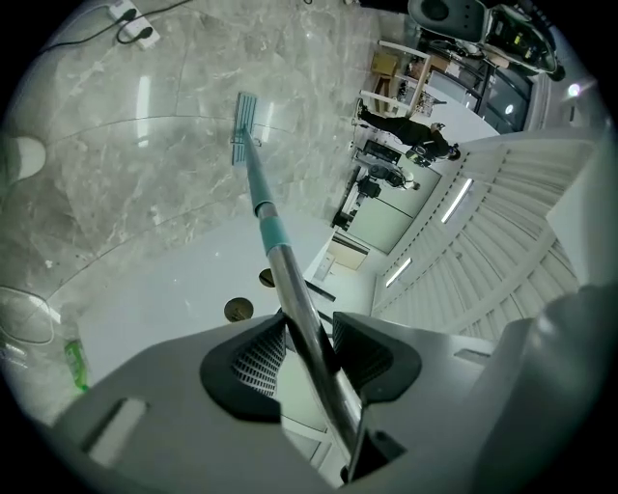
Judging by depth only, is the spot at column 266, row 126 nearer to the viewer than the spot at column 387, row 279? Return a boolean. true
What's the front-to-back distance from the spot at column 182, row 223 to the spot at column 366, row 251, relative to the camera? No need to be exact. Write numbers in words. four hundred seventy-eight centimetres
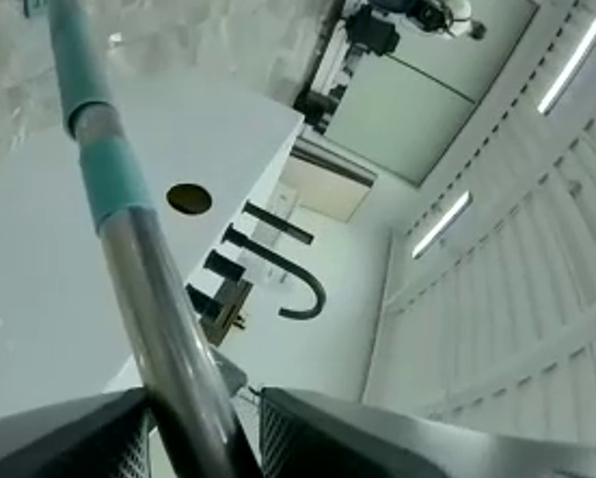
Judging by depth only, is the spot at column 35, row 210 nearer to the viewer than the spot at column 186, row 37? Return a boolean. true
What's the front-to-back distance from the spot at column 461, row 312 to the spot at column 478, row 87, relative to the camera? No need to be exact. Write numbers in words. one hundred one centimetres
